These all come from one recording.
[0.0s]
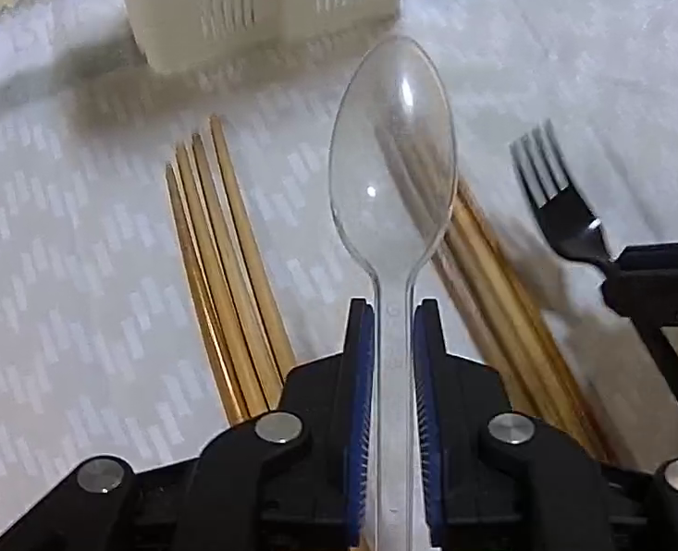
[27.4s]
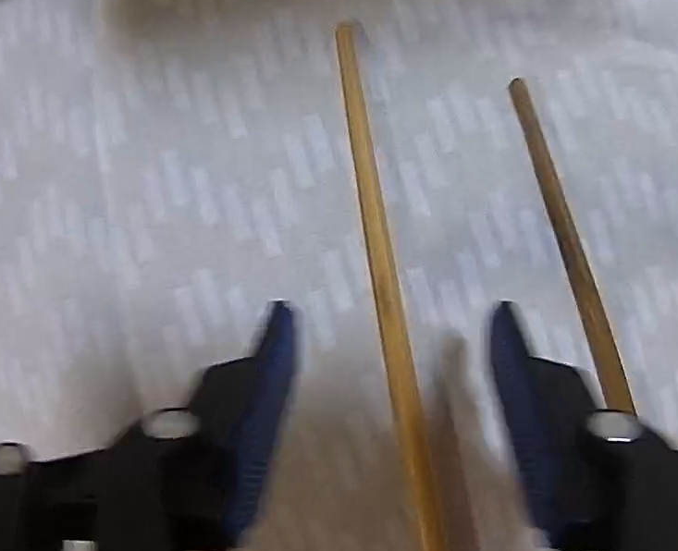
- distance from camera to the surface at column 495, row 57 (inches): 6.0
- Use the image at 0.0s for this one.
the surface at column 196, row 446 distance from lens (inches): 7.8
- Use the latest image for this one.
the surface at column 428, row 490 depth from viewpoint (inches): 5.9
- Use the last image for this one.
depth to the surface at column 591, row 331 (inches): 6.0
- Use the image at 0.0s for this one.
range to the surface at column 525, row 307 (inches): 8.8
